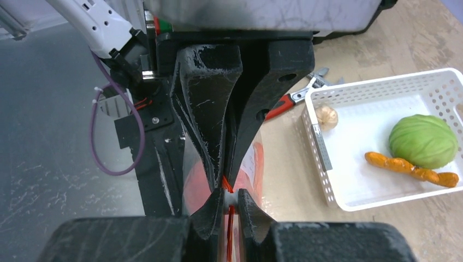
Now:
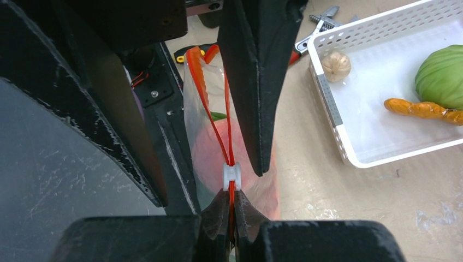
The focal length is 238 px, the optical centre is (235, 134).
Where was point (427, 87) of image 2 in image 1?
[399, 145]
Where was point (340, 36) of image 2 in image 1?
[331, 93]
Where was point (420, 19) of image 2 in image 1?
[392, 89]
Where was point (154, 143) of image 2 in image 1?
[148, 168]
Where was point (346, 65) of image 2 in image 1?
[335, 119]
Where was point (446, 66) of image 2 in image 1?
[414, 131]
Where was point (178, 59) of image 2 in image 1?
hidden
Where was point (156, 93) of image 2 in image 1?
[157, 120]
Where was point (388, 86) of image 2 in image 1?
[367, 141]
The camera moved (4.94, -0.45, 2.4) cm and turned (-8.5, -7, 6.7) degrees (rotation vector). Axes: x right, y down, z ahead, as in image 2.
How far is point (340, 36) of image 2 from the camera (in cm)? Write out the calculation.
Same point in image 1: (331, 93)
Lens distortion: small
Without the rotation = (331, 93) rotated by (8.5, 7, -6.7) degrees = (363, 38)
Disparity in x = 363 - 340 = 23 px
Pixels from centre = 363 - 235 = 128 px
Depth = (focal length · move right - pixels from centre · move ahead) / disparity = (238 · 4.94 - 128 · 2.4) / 23 = (1175.72 - 307.2) / 23 = 868.52 / 23 = 37.8 cm
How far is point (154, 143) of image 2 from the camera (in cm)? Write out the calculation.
Same point in image 1: (148, 168)
Lens distortion: small
Without the rotation = (148, 168) rotated by (8.5, 7, -6.7) degrees = (183, 140)
Disparity in x = 183 - 154 = 29 px
Pixels from centre = 183 - 235 = -52 px
Depth = (focal length · move right - pixels from centre · move ahead) / disparity = (238 · 4.94 - (-52) · 2.4) / 29 = (1175.72 - (-124.8)) / 29 = 1300.52 / 29 = 44.8 cm
